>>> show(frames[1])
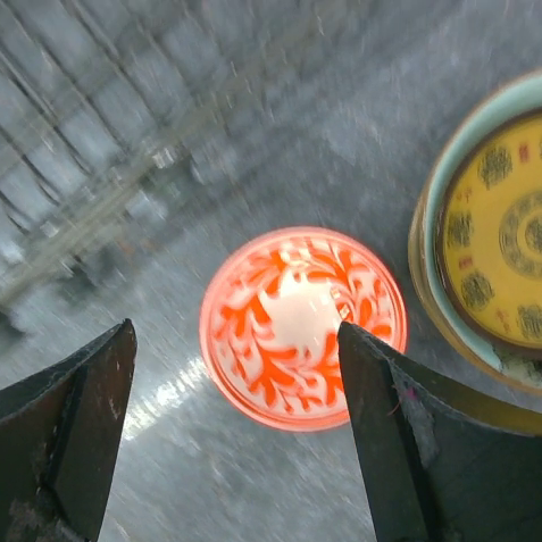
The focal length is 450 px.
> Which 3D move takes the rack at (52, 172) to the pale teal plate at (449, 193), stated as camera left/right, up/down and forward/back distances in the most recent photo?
Right 9.8 inches / down 0.9 inches / back 1.5 inches
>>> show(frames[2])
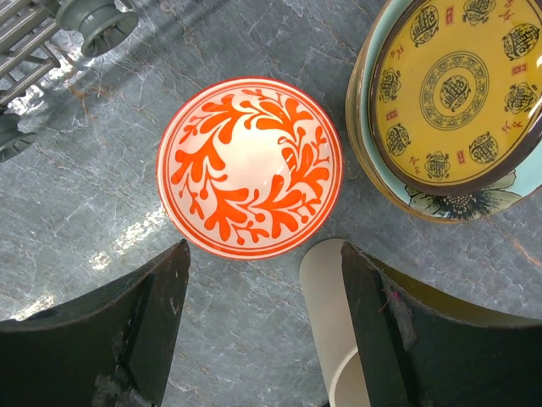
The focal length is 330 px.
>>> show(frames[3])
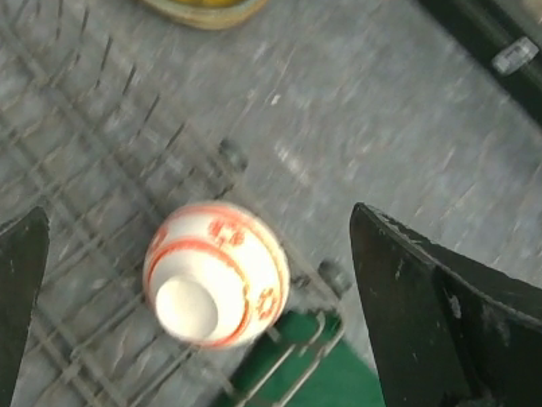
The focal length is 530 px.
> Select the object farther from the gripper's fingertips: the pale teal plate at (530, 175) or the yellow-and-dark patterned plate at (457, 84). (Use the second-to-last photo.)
The pale teal plate
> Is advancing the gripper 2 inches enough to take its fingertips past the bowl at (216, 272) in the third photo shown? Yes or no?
No
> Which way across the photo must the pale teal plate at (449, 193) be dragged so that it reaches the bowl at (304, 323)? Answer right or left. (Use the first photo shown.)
Left
